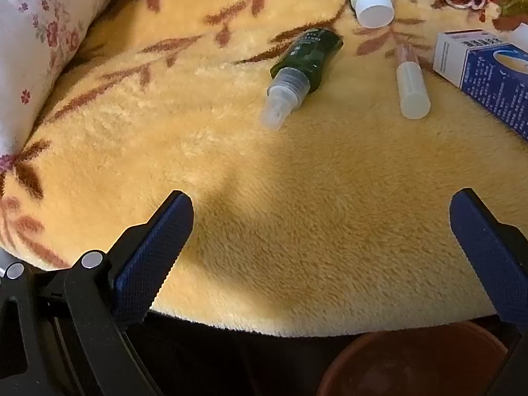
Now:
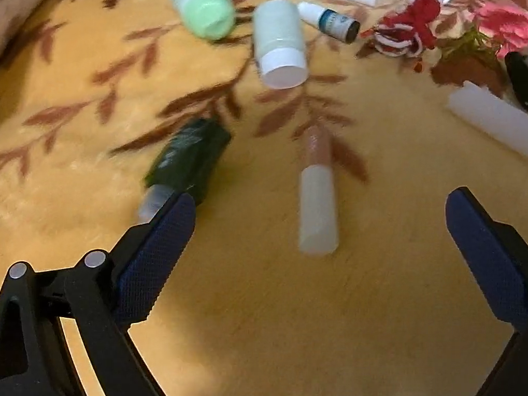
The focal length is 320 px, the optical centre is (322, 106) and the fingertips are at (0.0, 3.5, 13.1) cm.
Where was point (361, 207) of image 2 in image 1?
[443, 94]
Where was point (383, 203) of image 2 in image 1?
[459, 95]
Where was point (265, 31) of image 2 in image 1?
out of view
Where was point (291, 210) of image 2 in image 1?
[390, 95]
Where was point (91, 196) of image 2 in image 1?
[220, 88]
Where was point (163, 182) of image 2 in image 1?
[293, 66]
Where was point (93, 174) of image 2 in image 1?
[219, 74]
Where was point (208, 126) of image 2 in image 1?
[325, 33]
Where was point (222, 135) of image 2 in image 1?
[335, 41]
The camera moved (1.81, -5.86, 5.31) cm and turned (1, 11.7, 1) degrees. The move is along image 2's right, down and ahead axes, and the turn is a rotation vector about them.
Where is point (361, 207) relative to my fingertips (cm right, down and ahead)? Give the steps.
In image 1: (443, 94)
Lens distortion: small
Corrected for the turn = (443, 94) rotated by (-1, -11.7, -1) degrees = (373, 99)
Disparity in y = 99 − 207 = -108 px
Pixels from centre = 99 − 106 = -7 px
Depth = (focal length × move down − pixels from centre × move ahead) / disparity = (320 × (-5.86) − (-7) × 5.31) / (-108) = (-1875.2 − (-37.17)) / (-108) = -1838.03 / (-108) = 17.0 cm
Right of the camera ≈ 2.2 cm
Down from the camera ≈ 5.6 cm
From the fingertips = (right, down, depth) − fingertips = (2.2, 5.6, 17.0) − (0.0, 3.5, 13.1) = (2.2, 2.1, 3.9) cm
Between the fingers? no
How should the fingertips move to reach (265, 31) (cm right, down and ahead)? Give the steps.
In image 1: out of view, so can't triangulate
Depth by eye ≈ 24.8 cm
Right of the camera ≈ -4.6 cm
Down from the camera ≈ -6.0 cm
From the fingertips = (right, down, depth) − fingertips = (-4.6, -6.0, 24.8) − (0.0, 3.5, 13.1) = (-4.6, -9.5, 11.7) cm
Between the fingers? no
